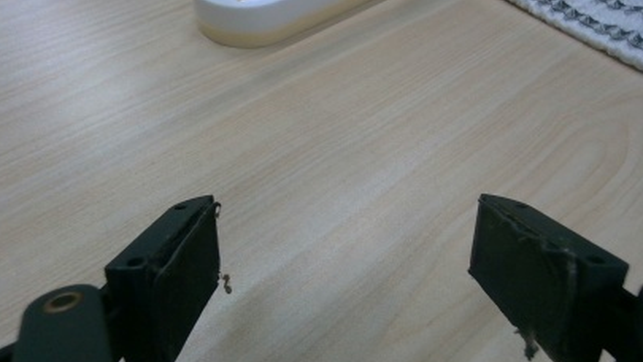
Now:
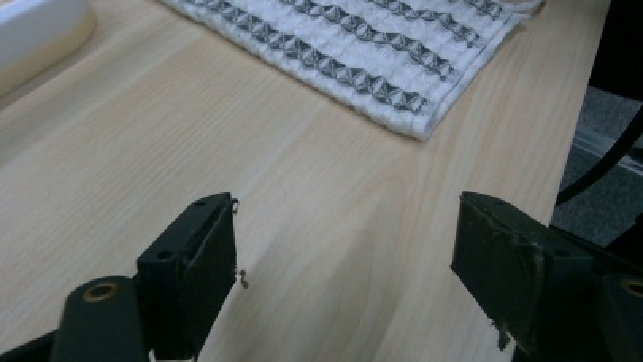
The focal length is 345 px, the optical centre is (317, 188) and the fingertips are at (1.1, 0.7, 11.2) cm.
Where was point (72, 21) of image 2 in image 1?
out of view
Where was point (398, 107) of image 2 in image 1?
out of view
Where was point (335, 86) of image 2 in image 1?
[592, 33]
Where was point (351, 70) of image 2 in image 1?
[604, 26]
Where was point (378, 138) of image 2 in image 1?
[622, 75]
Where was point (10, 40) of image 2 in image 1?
out of view
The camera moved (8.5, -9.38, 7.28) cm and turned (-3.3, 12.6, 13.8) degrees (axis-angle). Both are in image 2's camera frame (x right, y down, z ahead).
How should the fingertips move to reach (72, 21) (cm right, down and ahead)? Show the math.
Same point in image 1: out of view, so can't triangulate
Depth by eye ≈ 16.0 cm
Right of the camera = (x - centre x) * depth / focal length = (72 - 317) * 16.0 / 345 = -11.4 cm
Down from the camera = (y - centre y) * depth / focal length = (21 - 188) * 16.0 / 345 = -7.7 cm
Offset = (right, down, depth) - fingertips = (-11.4, -7.7, 16.0) - (1.1, 0.7, 11.2) = (-12.5, -8.4, 4.8) cm
Would the fingertips close on that exact spot? no
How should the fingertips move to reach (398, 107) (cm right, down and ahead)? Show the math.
Same point in image 1: out of view, so can't triangulate
Depth by eye ≈ 15.9 cm
Right of the camera = (x - centre x) * depth / focal length = (398 - 317) * 15.9 / 345 = 3.7 cm
Down from the camera = (y - centre y) * depth / focal length = (107 - 188) * 15.9 / 345 = -3.7 cm
Offset = (right, down, depth) - fingertips = (3.7, -3.7, 15.9) - (1.1, 0.7, 11.2) = (2.6, -4.4, 4.7) cm
Would the fingertips close on that exact spot? no
